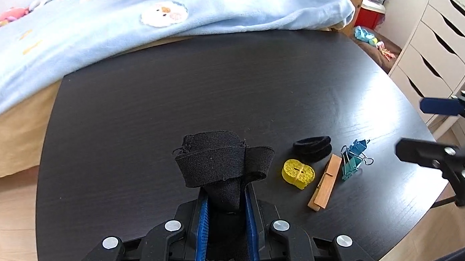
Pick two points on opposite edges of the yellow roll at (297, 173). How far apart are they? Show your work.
Real span ≈ 2.1 cm
Edges: (292, 184), (303, 163)
Span in the image = sqrt((303 - 292)^2 + (184 - 163)^2) = 24 px
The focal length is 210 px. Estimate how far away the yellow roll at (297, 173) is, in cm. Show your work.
Distance = focal length * real span / span in the image = 210 * 2.1 / 24 = 18.4 cm
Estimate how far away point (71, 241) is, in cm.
13.8
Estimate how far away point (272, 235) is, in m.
0.075
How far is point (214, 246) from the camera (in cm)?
9.5
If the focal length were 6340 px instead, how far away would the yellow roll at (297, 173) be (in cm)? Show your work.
Distance = focal length * real span / span in the image = 6340 * 2.1 / 24 = 554.8 cm
